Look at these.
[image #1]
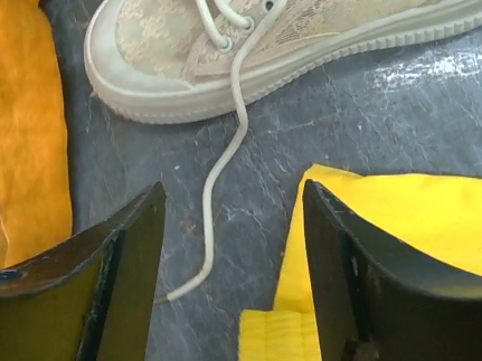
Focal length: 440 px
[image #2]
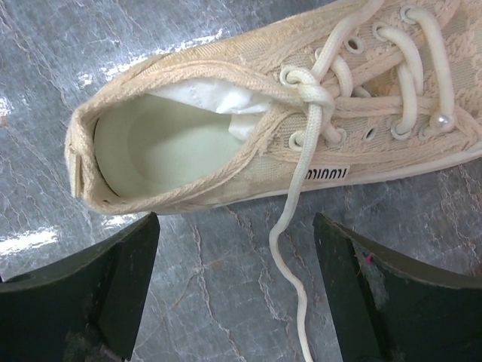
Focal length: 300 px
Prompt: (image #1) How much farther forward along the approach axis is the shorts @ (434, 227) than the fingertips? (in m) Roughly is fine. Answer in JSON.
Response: {"answer_m": 0.03}

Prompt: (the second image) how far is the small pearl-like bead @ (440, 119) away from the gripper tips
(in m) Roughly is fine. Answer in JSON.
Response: {"answer_m": 0.10}

